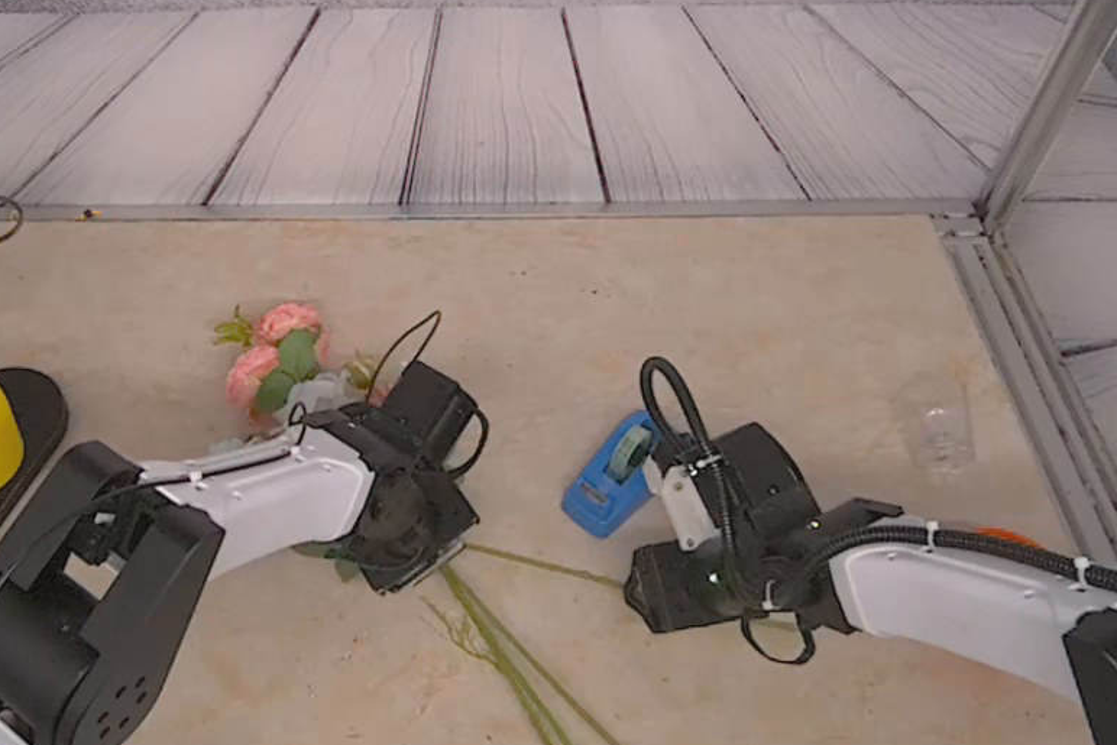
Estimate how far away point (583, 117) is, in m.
1.188
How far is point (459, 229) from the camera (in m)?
1.232
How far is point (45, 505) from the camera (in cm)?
53.3
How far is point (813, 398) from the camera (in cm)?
107.0
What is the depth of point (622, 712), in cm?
87.4
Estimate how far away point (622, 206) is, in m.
1.275
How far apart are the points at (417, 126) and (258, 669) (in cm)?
58.8
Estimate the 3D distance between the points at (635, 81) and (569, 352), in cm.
29.7
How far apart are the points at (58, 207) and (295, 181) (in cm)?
28.3
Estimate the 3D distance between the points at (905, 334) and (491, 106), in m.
0.491
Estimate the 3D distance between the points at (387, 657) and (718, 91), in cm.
66.9
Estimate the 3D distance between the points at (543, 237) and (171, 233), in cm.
41.9
